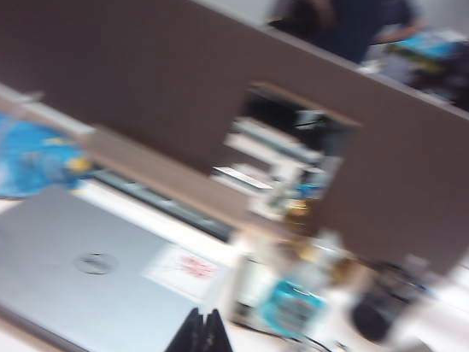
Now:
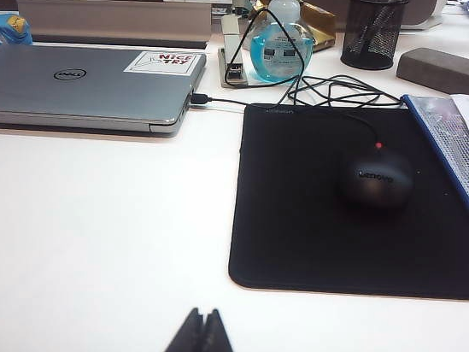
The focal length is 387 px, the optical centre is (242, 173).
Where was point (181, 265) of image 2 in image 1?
out of view
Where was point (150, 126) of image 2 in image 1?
out of view
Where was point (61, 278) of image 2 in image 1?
out of view
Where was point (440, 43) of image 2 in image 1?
[447, 317]
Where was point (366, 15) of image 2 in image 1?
[384, 299]
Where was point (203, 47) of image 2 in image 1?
[233, 241]
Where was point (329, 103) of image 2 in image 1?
out of view
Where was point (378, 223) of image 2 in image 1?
out of view
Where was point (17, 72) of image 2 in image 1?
[51, 239]
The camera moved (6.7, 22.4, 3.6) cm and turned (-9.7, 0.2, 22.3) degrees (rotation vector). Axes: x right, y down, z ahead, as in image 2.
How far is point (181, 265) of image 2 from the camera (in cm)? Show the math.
In image 1: out of view, so can't triangulate
Depth ≈ 27.3 cm
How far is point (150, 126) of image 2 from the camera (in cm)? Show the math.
In image 1: out of view, so can't triangulate
Depth ≈ 41.0 cm
